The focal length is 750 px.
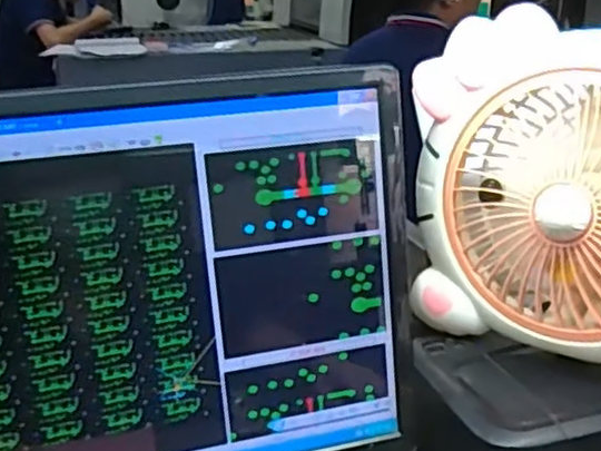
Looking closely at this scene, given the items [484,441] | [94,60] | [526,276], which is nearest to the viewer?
[484,441]

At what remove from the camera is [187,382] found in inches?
20.23

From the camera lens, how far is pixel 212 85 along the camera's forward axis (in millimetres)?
498

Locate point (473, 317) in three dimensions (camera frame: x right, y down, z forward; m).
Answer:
(0.140, 0.075, 0.601)

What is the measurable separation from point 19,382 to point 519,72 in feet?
1.35

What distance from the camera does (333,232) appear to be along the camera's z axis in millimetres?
528

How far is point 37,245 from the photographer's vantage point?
0.47 m

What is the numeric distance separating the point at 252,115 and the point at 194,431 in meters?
0.22

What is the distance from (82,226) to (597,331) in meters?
0.37

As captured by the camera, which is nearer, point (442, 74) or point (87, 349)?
point (87, 349)

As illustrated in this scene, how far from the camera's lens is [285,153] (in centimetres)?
50.9

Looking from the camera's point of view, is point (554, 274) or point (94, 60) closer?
point (554, 274)

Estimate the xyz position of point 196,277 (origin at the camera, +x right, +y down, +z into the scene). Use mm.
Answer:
(-70, 35, 505)

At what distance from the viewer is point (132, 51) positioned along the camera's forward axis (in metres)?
2.27

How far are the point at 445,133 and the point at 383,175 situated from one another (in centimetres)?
9.5

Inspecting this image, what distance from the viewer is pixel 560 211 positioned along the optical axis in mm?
520

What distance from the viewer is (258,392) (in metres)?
0.53

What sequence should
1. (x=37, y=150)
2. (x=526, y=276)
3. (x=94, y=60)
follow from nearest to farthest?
(x=37, y=150) → (x=526, y=276) → (x=94, y=60)

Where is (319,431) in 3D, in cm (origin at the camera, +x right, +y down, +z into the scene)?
(1.5, 15.2, 54.6)

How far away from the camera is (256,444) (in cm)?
53.3

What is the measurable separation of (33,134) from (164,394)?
19.0cm

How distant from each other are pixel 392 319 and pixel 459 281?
86 mm

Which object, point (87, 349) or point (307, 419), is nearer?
point (87, 349)
